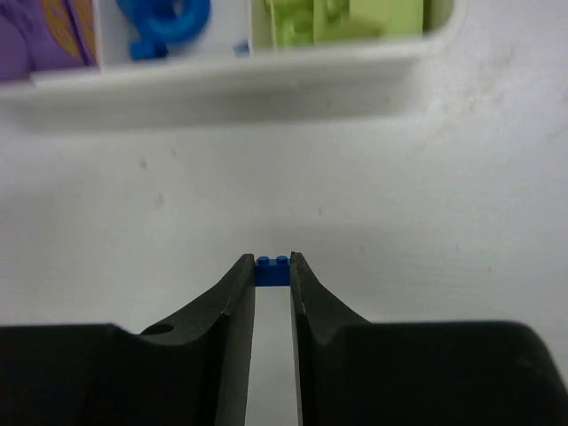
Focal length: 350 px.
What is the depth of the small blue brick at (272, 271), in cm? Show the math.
True size ≈ 1.1 cm
Endpoints: (272, 259), (272, 286)
Size in pixels = 286 - 259 = 27 px
Distance = focal length · true size / size in pixels = 350 · 1.1 / 27 = 14.3 cm
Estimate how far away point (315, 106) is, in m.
0.206
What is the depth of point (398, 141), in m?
0.197
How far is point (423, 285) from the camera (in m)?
0.203
